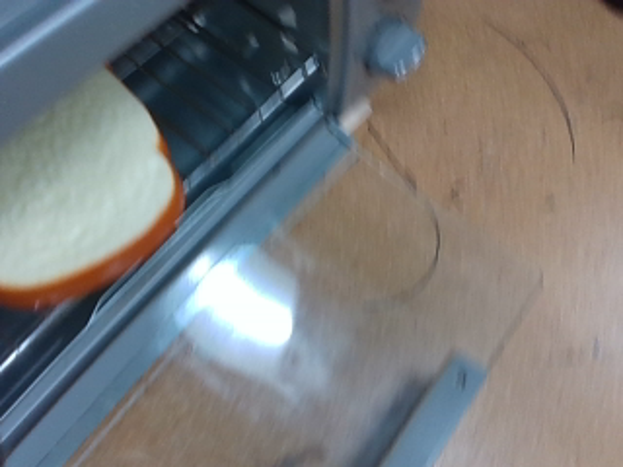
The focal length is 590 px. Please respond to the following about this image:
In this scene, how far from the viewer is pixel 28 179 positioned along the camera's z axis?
10.21 inches

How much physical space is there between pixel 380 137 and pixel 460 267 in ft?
0.402

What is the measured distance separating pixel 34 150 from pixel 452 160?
312mm

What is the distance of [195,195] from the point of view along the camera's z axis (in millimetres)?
339

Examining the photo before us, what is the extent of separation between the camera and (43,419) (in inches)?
11.81

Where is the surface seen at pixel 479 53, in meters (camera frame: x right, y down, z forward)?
(0.138, -0.156, 0.521)

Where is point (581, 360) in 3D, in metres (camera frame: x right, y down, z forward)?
(0.179, 0.089, 0.414)

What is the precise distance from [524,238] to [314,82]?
0.673 ft

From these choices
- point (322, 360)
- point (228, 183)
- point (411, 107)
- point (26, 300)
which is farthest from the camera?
point (411, 107)

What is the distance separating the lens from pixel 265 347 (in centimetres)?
39.7

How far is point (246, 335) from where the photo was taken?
399mm

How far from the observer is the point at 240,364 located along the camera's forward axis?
1.283 ft

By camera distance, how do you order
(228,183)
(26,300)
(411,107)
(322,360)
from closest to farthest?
(26,300)
(228,183)
(322,360)
(411,107)

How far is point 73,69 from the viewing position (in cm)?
19.9

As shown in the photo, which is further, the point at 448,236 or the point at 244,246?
the point at 448,236

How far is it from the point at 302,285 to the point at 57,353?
0.168 m

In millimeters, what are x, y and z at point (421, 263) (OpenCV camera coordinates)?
(73, 23, 433)

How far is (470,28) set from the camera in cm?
53.2

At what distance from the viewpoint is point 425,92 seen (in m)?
0.499

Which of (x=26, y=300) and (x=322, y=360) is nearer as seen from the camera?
(x=26, y=300)

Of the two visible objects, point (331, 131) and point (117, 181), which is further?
point (331, 131)

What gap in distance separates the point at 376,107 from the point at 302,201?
0.152 meters

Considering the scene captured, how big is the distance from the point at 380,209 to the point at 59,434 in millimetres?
259
